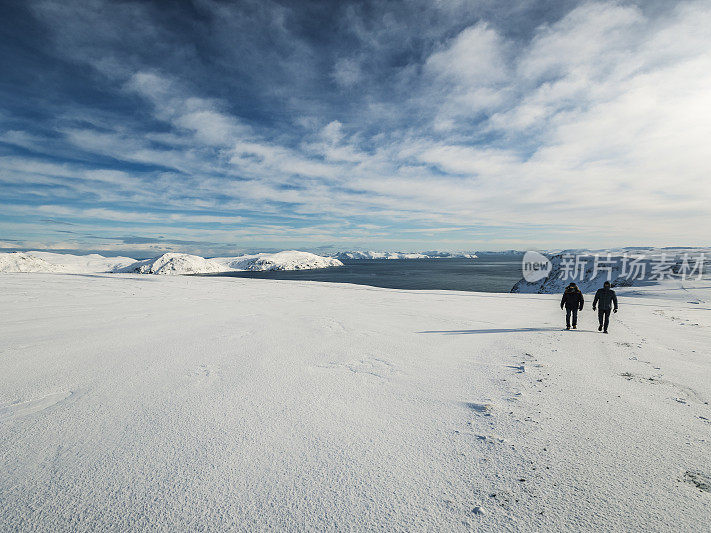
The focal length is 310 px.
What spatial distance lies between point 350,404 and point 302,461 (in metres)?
1.48

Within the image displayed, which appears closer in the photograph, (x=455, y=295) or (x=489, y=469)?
(x=489, y=469)

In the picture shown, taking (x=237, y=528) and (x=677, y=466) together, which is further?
(x=677, y=466)

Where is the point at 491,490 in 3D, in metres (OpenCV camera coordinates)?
(1.32, 2.20, 3.07)

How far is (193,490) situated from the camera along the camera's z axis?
2.91 m

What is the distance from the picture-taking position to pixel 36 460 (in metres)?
3.20

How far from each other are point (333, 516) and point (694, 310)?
23823 millimetres

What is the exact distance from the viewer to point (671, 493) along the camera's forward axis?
3080mm

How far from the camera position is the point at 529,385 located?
19.0ft

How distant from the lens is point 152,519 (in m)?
2.60

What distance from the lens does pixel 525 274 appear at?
2066 inches

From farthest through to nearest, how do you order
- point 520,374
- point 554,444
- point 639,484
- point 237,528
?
point 520,374 → point 554,444 → point 639,484 → point 237,528

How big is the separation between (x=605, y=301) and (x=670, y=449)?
8697mm

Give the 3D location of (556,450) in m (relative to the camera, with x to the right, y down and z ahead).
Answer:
(2.35, 2.18, 3.73)

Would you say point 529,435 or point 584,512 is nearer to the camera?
point 584,512

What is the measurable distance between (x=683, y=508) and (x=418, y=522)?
2427 millimetres

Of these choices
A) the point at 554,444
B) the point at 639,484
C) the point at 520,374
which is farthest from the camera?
the point at 520,374

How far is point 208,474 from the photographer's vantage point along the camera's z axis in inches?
122

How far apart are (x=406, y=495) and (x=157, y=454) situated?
2784 mm

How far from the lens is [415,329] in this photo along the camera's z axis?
10501mm

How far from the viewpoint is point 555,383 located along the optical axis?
5.91m

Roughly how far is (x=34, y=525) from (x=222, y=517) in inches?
60.4

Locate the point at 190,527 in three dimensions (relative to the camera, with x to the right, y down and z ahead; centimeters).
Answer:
(-141, 222, 256)
